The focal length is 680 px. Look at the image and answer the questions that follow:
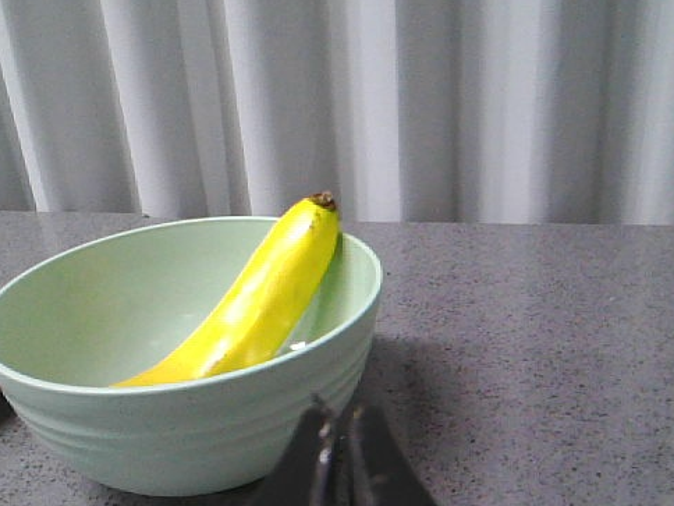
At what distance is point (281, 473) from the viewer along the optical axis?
0.090 m

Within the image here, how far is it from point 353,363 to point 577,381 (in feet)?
0.580

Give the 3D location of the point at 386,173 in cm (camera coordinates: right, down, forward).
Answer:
(5.0, -8.1, 69.3)

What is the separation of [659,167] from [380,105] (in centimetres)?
26.2

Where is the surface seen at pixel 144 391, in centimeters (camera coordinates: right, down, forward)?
(-7.2, 5.1, 25.4)

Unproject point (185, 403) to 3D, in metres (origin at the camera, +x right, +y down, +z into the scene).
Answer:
(-0.057, 0.057, 0.258)

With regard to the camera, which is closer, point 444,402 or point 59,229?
point 444,402

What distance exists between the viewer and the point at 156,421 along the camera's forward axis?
0.858 ft

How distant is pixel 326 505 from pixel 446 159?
629mm

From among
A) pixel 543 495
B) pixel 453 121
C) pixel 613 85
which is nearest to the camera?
pixel 543 495

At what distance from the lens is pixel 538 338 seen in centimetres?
46.6

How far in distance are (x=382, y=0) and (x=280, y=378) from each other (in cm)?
45.8

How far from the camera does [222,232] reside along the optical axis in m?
0.431

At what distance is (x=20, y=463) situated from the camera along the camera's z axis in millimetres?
368

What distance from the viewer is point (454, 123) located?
2.229 ft

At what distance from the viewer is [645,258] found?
1.889 ft

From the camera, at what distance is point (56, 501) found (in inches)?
13.39

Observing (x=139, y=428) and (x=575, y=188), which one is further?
(x=575, y=188)

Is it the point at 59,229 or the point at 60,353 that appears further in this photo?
the point at 59,229

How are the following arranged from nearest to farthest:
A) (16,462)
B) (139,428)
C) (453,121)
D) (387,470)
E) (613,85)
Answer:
(387,470) < (139,428) < (16,462) < (613,85) < (453,121)

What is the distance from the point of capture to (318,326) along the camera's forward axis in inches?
15.73

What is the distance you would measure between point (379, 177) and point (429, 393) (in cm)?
33.2
